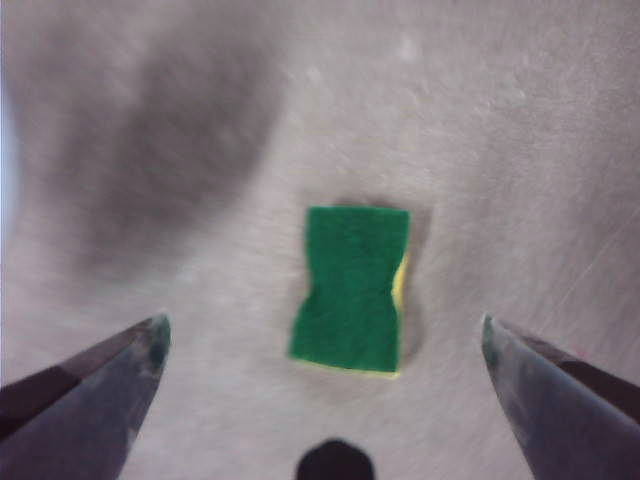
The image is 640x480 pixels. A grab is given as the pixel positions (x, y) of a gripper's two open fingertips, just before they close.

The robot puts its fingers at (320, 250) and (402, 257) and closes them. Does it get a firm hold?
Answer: No

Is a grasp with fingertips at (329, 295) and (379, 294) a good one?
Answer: No

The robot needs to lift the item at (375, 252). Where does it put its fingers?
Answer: [[297, 285], [419, 296]]

